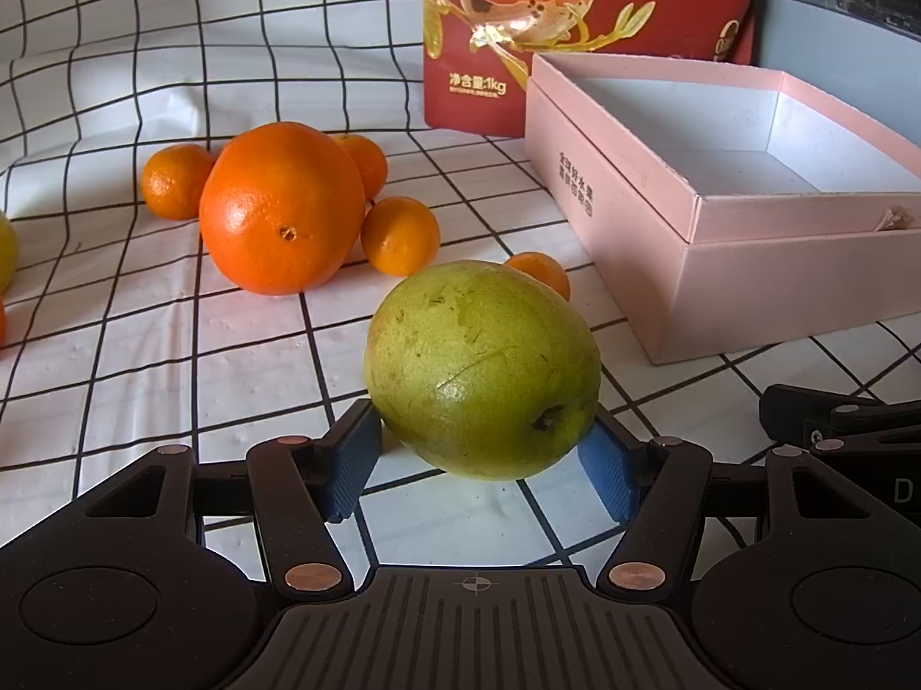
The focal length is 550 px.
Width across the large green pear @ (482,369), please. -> Approx. 5.5 cm
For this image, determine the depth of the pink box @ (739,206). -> Approx. 15.4 cm
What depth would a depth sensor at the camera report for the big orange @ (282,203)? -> Approx. 18.0 cm
